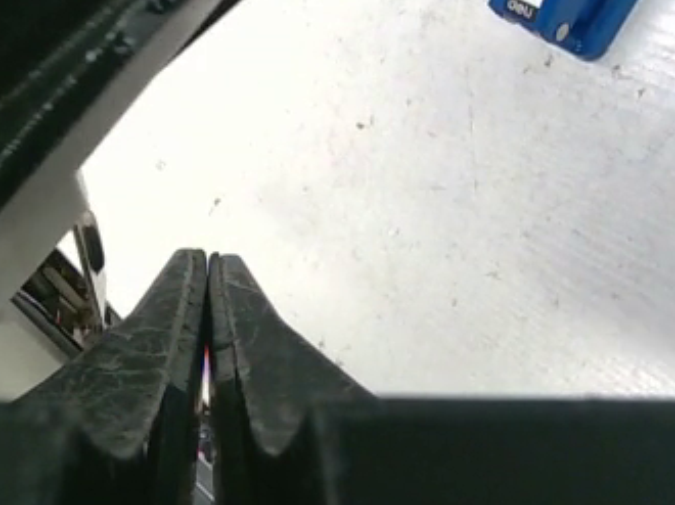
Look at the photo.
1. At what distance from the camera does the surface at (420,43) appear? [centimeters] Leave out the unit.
32.2
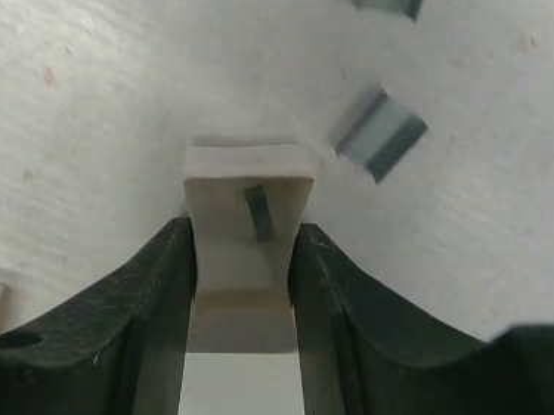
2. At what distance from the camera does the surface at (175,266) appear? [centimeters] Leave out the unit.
11.3
